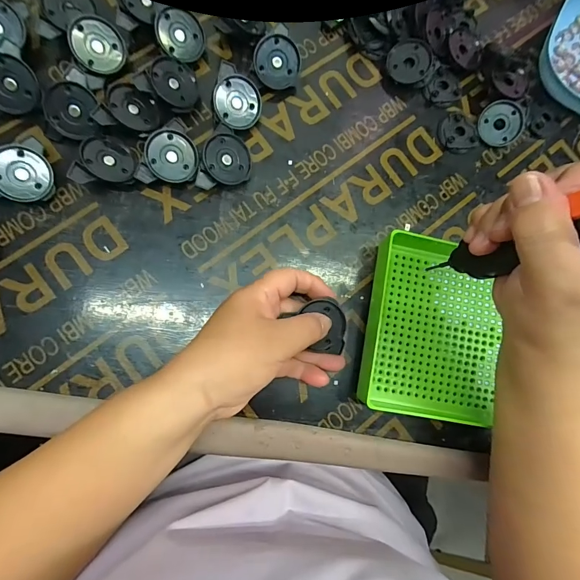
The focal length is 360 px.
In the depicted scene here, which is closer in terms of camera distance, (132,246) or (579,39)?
(132,246)

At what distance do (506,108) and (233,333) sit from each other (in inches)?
13.85

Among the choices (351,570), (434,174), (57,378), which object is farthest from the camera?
(434,174)

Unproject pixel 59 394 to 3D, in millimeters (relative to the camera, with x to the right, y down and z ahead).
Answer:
(-187, 84, 288)

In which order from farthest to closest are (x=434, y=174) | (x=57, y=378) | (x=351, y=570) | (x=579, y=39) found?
1. (x=579, y=39)
2. (x=434, y=174)
3. (x=57, y=378)
4. (x=351, y=570)

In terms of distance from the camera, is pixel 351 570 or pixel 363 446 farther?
pixel 363 446

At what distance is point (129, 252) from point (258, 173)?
135 millimetres

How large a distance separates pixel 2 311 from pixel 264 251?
0.721 feet

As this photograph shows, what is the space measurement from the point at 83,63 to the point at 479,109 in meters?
0.373

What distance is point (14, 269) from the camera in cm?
29.3

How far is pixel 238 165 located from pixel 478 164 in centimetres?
24.4

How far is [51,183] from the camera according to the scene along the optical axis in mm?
297

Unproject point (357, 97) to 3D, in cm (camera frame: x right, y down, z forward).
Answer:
(6.7, -19.1, 35.4)

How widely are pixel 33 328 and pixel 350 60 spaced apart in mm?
381

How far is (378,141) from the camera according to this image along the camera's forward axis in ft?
1.149

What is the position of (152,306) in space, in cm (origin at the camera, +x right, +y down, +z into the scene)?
(-11.7, 1.4, 30.3)

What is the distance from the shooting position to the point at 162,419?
209 mm

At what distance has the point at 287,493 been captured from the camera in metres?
0.262

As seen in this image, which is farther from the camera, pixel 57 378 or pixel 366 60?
pixel 366 60

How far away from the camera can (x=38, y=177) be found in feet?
0.954

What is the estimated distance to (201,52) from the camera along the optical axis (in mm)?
331

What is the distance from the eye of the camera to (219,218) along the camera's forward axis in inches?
12.60

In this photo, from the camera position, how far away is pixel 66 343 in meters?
0.292
